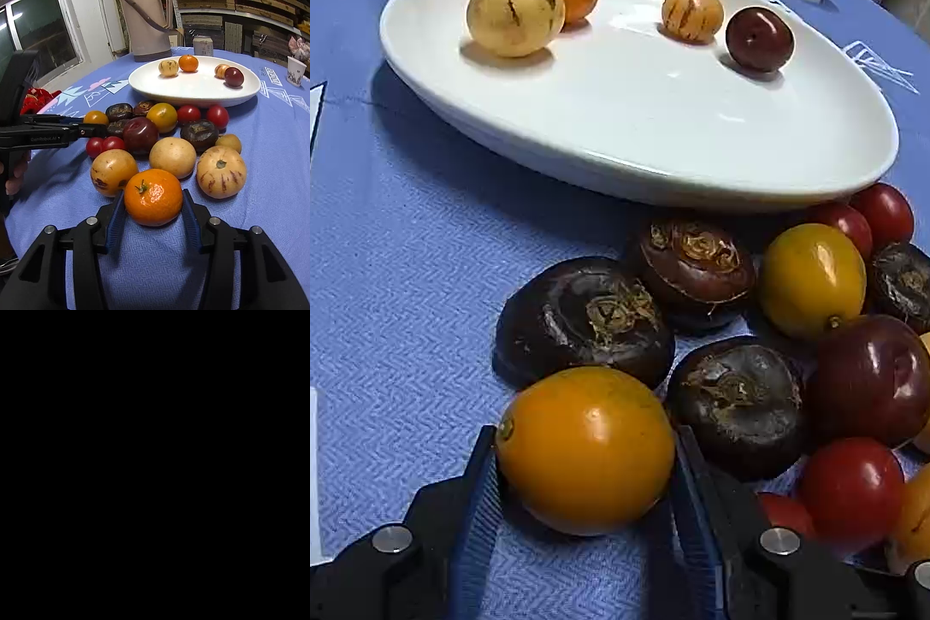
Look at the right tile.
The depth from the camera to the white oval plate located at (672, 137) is 9 in.
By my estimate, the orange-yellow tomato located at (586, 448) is 4 in from the camera.
